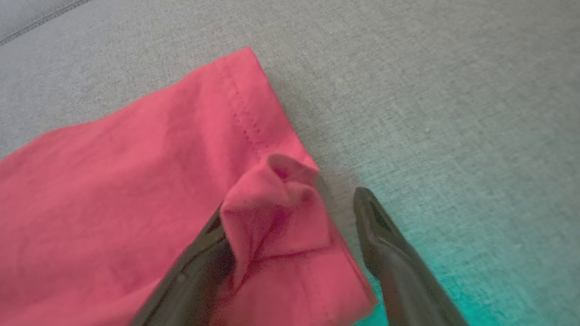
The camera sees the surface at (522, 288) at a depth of 7.7 centimeters.
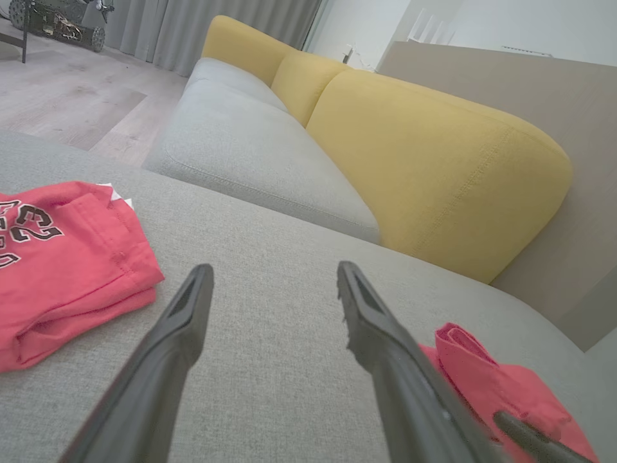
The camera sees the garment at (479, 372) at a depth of 23.9 centimeters.
